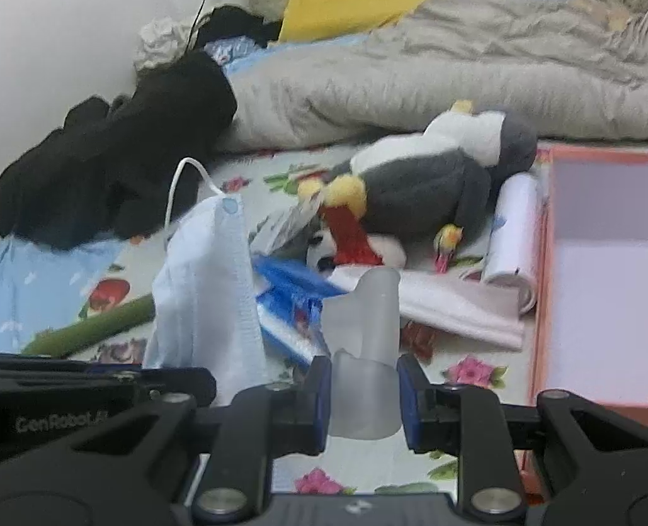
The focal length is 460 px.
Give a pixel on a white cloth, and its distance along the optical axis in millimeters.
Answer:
[461,306], 437 millimeters

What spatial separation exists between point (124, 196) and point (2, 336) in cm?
30.7

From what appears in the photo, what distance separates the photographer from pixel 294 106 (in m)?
0.84

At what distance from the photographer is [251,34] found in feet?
6.05

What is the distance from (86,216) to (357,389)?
28.86 inches

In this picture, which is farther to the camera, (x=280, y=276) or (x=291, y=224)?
(x=291, y=224)

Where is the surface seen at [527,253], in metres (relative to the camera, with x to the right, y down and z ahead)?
(0.203, -0.009, 0.438)

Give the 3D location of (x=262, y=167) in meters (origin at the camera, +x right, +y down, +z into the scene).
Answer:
(-0.113, -0.173, 0.830)

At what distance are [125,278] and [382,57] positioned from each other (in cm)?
77.1

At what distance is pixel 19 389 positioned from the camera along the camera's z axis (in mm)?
98

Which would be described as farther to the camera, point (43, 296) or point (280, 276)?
point (43, 296)

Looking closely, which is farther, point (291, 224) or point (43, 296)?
point (43, 296)

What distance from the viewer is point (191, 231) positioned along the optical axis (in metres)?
0.24

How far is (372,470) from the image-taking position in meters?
0.35

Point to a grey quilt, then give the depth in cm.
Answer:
(511, 73), 70.8 cm

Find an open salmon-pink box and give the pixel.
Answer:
[543,306]

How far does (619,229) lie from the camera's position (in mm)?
480

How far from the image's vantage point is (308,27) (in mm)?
1674

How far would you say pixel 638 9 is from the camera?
56.12 inches

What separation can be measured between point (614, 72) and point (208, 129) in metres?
0.81
